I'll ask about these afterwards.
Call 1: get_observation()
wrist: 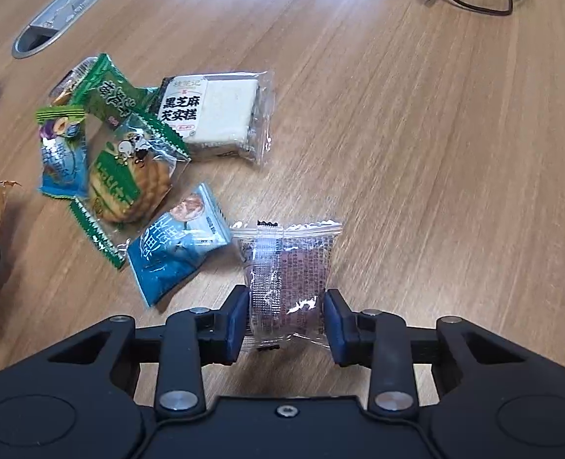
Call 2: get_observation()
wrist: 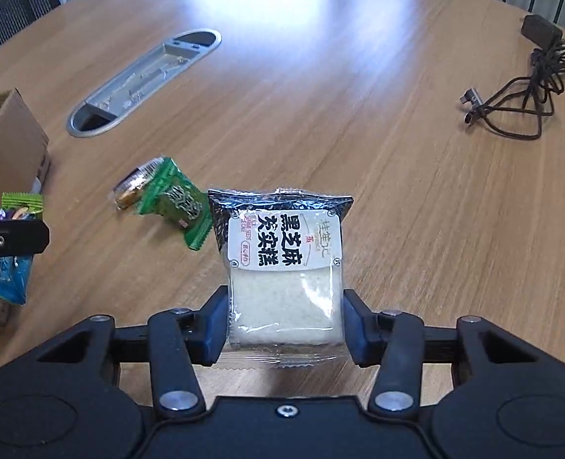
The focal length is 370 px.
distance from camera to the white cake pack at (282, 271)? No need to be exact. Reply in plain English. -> Measured from the camera, the white cake pack at (282, 271) is 14cm away.
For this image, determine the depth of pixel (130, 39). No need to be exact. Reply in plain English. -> The photo places pixel (130, 39) at a depth of 50cm.
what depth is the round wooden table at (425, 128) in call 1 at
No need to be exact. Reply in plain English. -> The round wooden table at (425, 128) in call 1 sits 23cm from the camera.
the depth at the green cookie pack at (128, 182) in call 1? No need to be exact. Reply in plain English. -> Looking through the camera, the green cookie pack at (128, 182) in call 1 is about 19cm away.
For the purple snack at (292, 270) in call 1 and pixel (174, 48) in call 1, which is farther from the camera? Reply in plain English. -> Comparing pixel (174, 48) in call 1 and the purple snack at (292, 270) in call 1, the more distant object is pixel (174, 48) in call 1.
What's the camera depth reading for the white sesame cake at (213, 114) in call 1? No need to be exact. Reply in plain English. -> In camera coordinates, the white sesame cake at (213, 114) in call 1 has a depth of 22cm.
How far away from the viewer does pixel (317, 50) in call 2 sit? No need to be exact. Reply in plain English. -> The camera sees pixel (317, 50) in call 2 at a depth of 43cm.
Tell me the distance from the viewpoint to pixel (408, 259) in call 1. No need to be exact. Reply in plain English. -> The distance between the lens and pixel (408, 259) in call 1 is 20cm.
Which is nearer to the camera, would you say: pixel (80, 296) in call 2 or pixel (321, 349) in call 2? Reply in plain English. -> Pixel (80, 296) in call 2 and pixel (321, 349) in call 2 differ in depth, and the closer of them is pixel (321, 349) in call 2.
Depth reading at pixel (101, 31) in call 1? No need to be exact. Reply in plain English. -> Along the camera's viewing axis, pixel (101, 31) in call 1 is 29cm out.
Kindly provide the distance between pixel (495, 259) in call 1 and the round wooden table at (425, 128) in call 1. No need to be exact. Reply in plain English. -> The vector from pixel (495, 259) in call 1 to the round wooden table at (425, 128) in call 1 has a length of 10cm.
